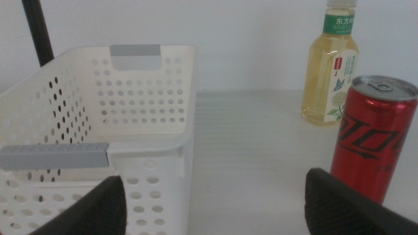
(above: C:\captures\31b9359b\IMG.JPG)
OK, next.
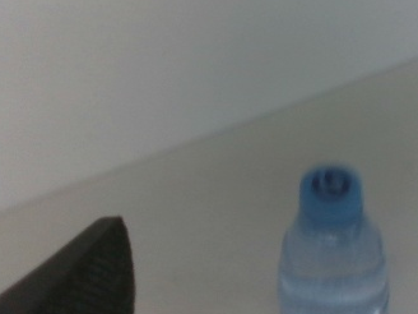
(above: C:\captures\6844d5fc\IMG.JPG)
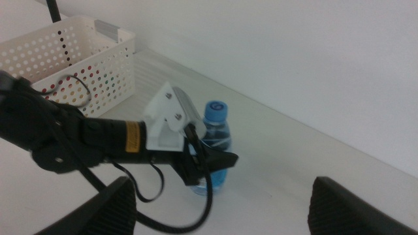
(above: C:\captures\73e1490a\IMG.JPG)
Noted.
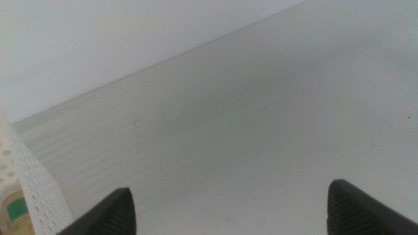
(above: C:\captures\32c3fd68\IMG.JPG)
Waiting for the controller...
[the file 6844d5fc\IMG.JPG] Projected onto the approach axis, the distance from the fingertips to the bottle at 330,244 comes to 0.17 m.
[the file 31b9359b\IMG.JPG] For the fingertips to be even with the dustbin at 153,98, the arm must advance 0.33 m.
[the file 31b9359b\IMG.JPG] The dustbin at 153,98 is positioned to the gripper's left.
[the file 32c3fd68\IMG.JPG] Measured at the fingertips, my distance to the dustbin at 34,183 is 0.29 m.
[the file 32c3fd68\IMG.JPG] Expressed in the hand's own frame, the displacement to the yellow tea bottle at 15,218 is 0.24 m left, 0.15 m down and 0.19 m forward.
